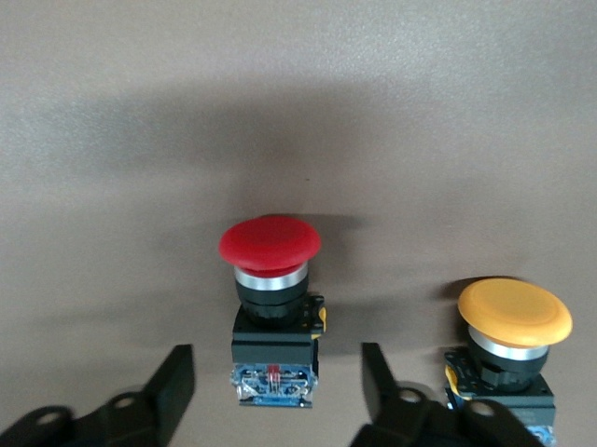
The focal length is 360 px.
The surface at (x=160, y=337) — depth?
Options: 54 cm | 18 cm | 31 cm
18 cm
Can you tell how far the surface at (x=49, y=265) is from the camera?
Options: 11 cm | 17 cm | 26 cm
17 cm
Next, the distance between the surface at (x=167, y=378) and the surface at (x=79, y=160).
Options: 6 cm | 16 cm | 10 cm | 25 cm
10 cm
